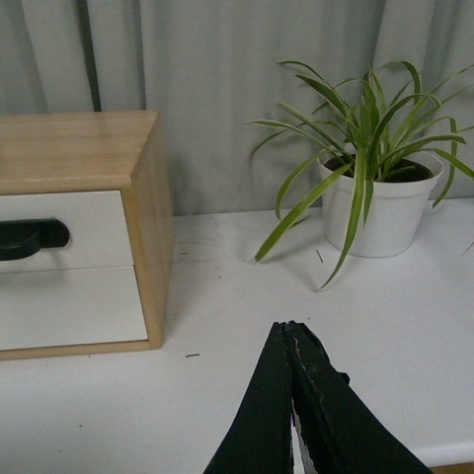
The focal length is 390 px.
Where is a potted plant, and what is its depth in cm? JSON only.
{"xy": [376, 155], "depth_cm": 61.0}
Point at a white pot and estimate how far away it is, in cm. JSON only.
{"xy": [398, 202], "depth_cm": 58.3}
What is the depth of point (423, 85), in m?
0.673
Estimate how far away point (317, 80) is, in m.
0.658
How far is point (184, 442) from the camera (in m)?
0.379
